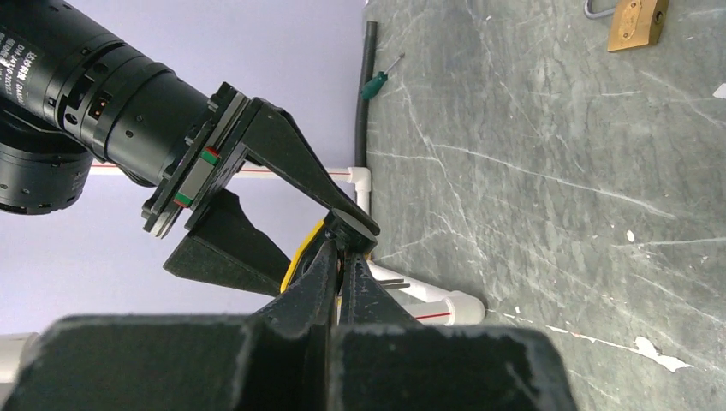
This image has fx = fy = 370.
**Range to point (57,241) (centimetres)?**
About 61.8 cm

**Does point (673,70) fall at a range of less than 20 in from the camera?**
Yes

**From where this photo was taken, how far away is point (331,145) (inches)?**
About 31.9 in

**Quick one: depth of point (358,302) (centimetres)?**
About 8.7 cm

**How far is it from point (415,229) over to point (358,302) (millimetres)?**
About 515 mm

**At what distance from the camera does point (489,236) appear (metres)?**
About 0.426 m

